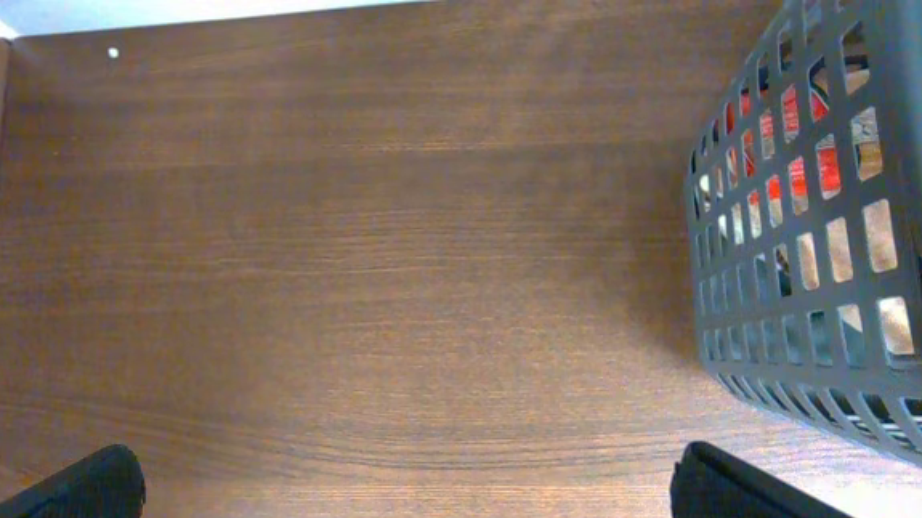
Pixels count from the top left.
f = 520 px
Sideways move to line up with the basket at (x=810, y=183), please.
It comes to 6.7 inches right.

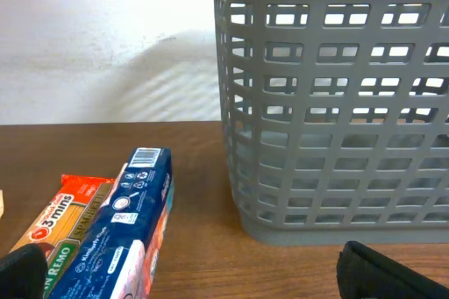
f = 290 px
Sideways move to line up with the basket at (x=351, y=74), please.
It comes to 4.0 inches right.

